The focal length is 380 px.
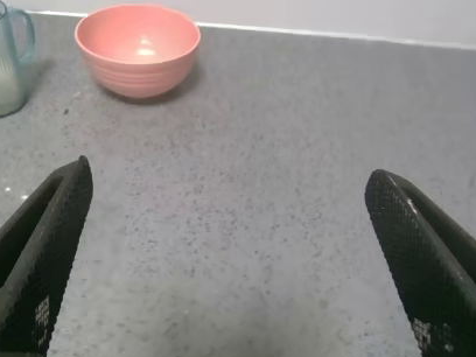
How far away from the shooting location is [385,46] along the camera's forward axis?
0.669 m

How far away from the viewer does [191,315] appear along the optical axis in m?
0.289

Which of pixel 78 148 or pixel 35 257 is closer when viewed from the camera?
pixel 35 257

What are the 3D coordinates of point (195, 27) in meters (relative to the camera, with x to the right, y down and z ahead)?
(-0.053, -0.185, 0.469)

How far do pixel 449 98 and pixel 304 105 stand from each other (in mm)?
220

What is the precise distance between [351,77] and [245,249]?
356mm

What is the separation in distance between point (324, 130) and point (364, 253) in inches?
7.03

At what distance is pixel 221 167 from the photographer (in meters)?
0.410

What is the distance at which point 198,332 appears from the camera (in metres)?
0.281

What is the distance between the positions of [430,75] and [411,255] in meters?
0.596

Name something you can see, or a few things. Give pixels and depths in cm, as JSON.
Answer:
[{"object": "bowl", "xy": [139, 49], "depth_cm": 51.3}]

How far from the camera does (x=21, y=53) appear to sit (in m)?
0.512

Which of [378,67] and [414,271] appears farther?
[378,67]

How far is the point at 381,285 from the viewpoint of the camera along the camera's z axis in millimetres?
336

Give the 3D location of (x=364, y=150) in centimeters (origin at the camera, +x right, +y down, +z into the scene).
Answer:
(14.7, -3.2, 46.4)

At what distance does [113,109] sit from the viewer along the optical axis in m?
0.455

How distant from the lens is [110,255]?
31.5cm

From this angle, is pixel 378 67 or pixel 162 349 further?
pixel 378 67
